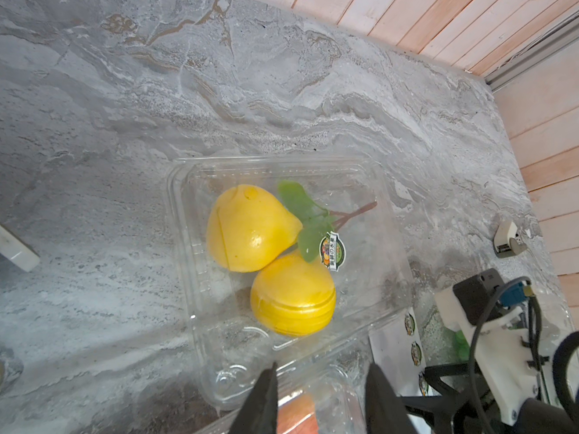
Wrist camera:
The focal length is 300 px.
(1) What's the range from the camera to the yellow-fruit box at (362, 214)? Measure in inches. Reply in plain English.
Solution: Maybe 13 in.
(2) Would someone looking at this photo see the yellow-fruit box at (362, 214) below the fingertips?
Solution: No.
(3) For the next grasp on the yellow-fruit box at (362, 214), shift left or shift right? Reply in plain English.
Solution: Right, as far as I can tell.
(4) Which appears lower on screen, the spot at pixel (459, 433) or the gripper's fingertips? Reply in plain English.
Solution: The spot at pixel (459, 433) is lower in the 2D image.
